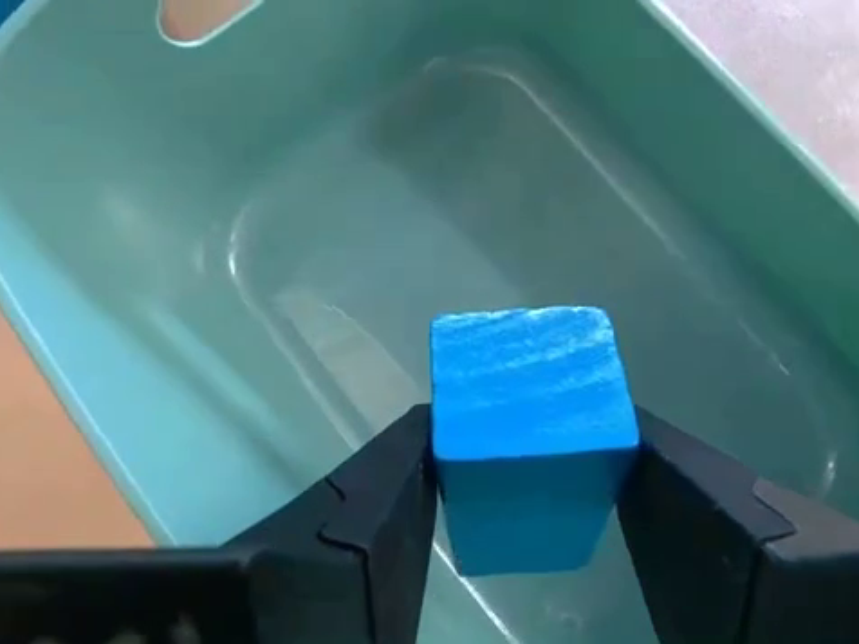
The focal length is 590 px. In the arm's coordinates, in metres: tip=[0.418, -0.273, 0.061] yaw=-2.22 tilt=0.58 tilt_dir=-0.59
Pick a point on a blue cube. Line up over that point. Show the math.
Blue cube: pixel (533, 424)
Going straight down, the gripper lands at: (527, 426)
Gap right in the image ≈ 0.000 m
Gap up in the image ≈ -0.001 m
Image right, in the arm's axes = (cos(yaw), sin(yaw)) = (cos(-2.22), sin(-2.22)) = (-0.605, -0.797)
Image up, in the arm's axes = (-sin(yaw), cos(yaw)) = (0.797, -0.605)
Move = gap right · image right + gap up · image up = 0.000 · (-0.605, -0.797) + (-0.001) · (0.797, -0.605) = (-0.001, 0.001) m
New position = tip + move = (0.418, -0.273) + (-0.001, 0.001) = (0.417, -0.272) m
Length of the move = √((-0.001)² + 0.001²) = 0.001 m
Lined up already (within 0.02 m)? 0.001 < 0.02, so yes
